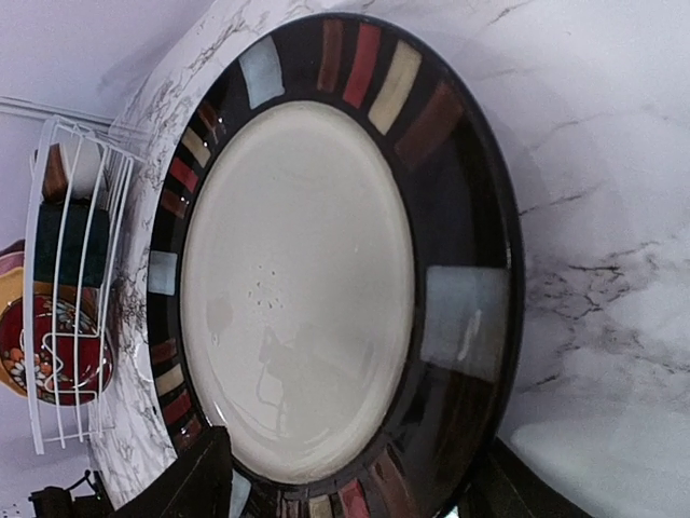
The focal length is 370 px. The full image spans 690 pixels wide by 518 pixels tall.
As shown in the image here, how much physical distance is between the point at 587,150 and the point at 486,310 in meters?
0.05

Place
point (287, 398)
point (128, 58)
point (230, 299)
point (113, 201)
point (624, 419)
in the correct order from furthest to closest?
point (128, 58)
point (113, 201)
point (230, 299)
point (287, 398)
point (624, 419)

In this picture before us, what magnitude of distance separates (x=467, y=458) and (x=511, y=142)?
82 mm

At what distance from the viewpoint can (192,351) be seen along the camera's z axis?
0.19 metres

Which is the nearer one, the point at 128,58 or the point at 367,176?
the point at 367,176

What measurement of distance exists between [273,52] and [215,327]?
0.13 meters

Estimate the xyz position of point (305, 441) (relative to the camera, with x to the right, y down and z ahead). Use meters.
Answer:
(-0.011, 0.068, 0.125)

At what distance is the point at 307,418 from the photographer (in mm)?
127

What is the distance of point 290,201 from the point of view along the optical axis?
0.477ft

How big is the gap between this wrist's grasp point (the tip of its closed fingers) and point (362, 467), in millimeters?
14

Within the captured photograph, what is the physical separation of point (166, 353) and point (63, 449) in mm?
806

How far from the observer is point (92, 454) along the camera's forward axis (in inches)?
24.53

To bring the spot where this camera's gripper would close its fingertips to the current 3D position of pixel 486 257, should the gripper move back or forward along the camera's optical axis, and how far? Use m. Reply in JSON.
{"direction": "back", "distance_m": 0.022}

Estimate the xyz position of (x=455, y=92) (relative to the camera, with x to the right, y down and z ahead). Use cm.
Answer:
(2.7, -3.8, 7.7)

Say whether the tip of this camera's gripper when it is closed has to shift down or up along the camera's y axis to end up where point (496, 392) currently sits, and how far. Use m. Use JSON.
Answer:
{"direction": "up", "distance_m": 0.025}

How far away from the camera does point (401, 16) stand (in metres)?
0.13

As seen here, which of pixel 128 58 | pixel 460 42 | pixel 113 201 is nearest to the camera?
pixel 460 42

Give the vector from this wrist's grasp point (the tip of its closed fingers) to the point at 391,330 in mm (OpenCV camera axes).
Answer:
(13, -30, 10)

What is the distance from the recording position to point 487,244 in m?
0.07

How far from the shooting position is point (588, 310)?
0.251 ft

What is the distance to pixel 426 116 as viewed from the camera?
8.8cm

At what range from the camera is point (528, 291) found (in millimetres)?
88

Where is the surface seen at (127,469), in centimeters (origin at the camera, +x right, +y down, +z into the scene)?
(-26.7, 27.3, 36.9)

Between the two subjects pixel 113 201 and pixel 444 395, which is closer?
pixel 444 395

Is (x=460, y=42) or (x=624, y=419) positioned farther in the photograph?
(x=460, y=42)

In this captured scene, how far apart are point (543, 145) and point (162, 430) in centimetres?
32.4
